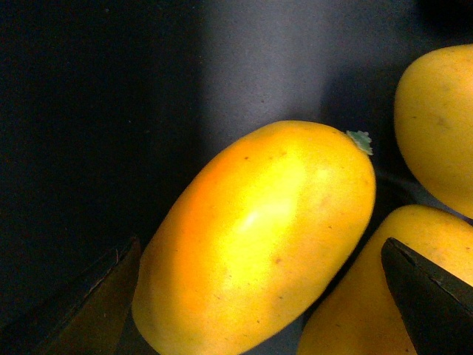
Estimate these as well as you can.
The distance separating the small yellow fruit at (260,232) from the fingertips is 19 mm.
